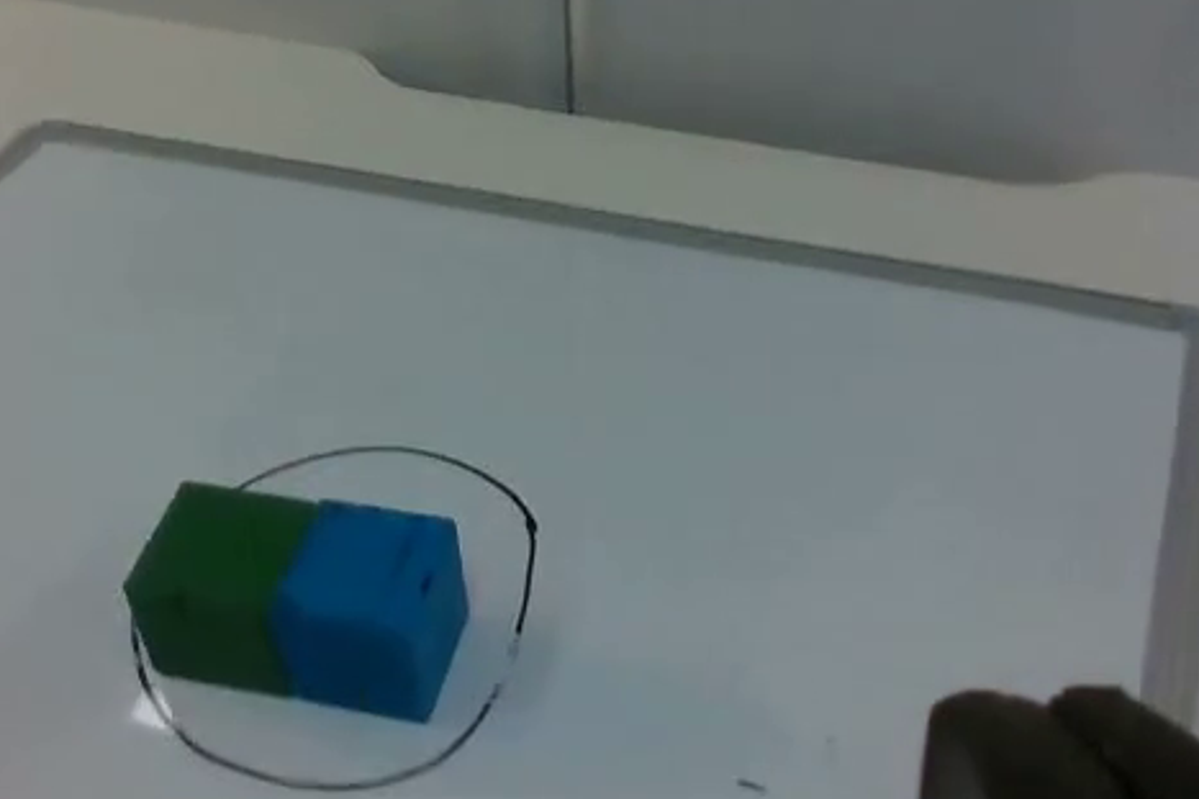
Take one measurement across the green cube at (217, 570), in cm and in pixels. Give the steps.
Physical span ≈ 6.3 cm
Endpoints: (199, 678), (231, 491)
Span in pixels = √((231 − 199)² + (678 − 491)²) = 190 px
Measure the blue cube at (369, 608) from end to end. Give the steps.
Physical span ≈ 6.6 cm
Endpoints: (349, 708), (390, 509)
Span in pixels = √((390 − 349)² + (708 − 509)²) = 203 px
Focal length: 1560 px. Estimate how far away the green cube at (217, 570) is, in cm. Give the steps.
Depth = focal length × physical span ÷ span in pixels = 1560 × 6.3 ÷ 190 = 51.7 cm
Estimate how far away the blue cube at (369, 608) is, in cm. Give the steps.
Depth = focal length × physical span ÷ span in pixels = 1560 × 6.6 ÷ 203 = 50.7 cm
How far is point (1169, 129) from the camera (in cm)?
70.9
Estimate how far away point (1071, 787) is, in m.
0.099
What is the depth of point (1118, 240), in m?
0.684
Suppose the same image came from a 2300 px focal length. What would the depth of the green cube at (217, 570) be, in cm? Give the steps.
Depth = focal length × physical span ÷ span in pixels = 2300 × 6.3 ÷ 190 = 76.3 cm
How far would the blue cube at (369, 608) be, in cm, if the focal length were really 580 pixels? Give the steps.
Depth = focal length × physical span ÷ span in pixels = 580 × 6.6 ÷ 203 = 18.9 cm
